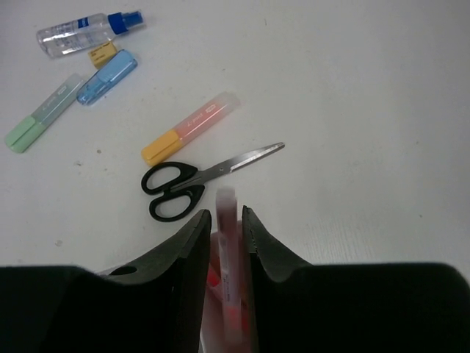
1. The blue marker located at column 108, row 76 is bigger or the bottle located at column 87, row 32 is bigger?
the bottle
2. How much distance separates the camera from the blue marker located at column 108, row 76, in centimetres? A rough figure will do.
around 34cm
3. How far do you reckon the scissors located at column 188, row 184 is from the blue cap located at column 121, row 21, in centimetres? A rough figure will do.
around 22cm
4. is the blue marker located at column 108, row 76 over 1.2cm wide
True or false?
true
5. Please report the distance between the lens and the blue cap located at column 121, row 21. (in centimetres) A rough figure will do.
around 35cm
